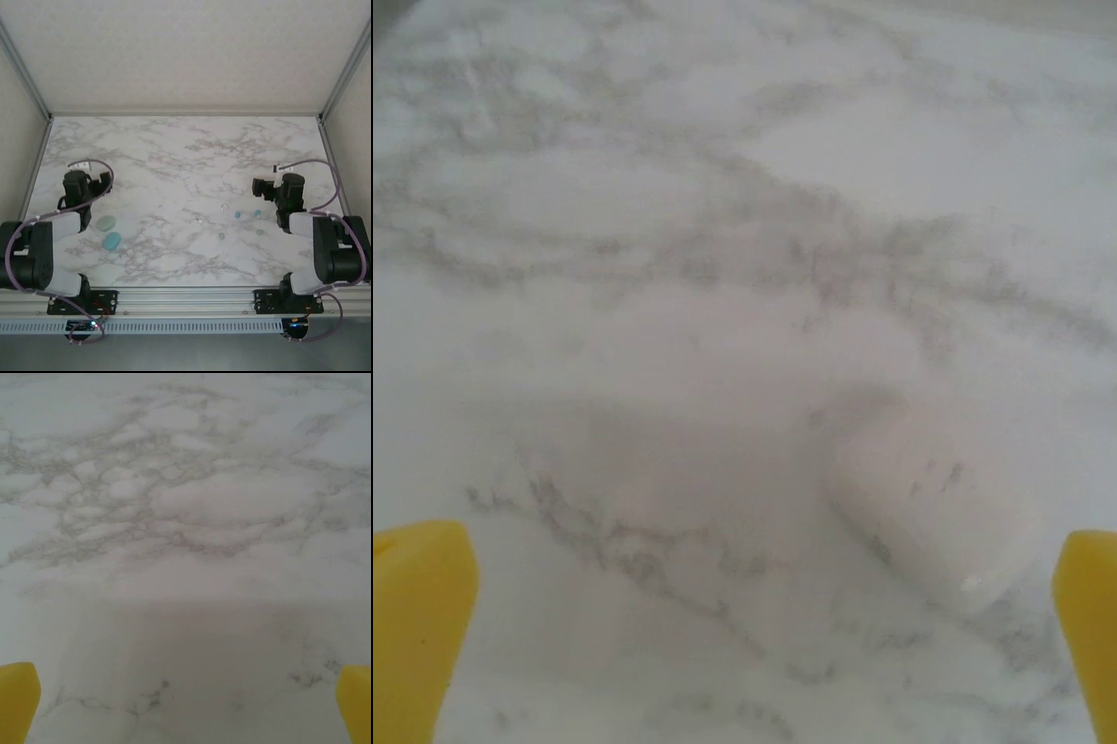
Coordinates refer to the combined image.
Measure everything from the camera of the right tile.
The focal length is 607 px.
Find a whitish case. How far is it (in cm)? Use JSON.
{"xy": [935, 501], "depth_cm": 18.7}
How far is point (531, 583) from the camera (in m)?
0.169
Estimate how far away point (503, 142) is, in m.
0.266
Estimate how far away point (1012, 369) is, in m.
0.217
